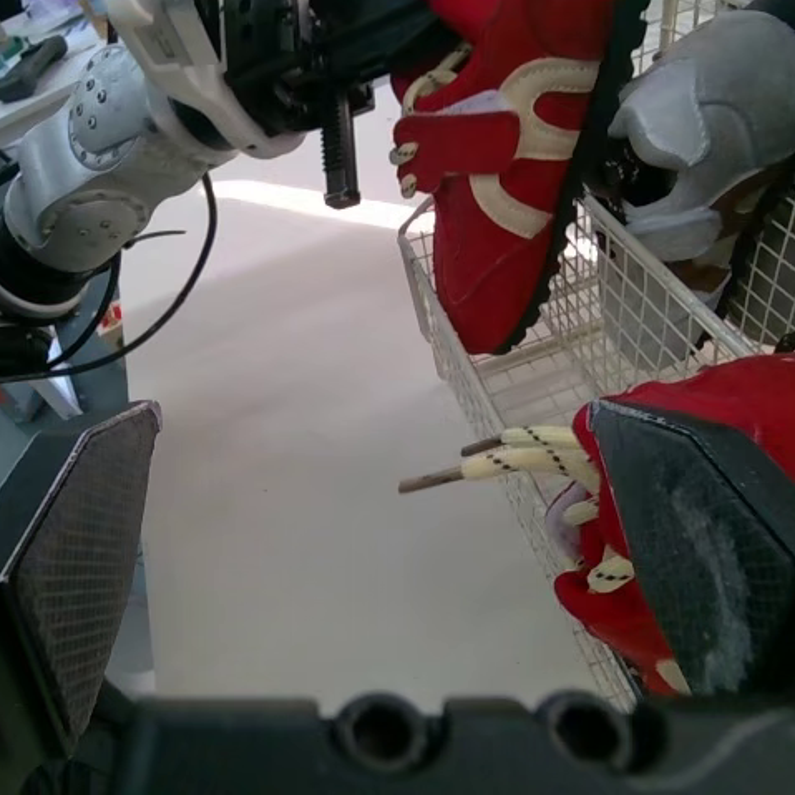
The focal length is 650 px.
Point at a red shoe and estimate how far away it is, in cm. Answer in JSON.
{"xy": [502, 131], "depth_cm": 20.4}
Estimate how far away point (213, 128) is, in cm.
27.0
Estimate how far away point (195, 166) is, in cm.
30.6
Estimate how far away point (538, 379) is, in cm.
37.5
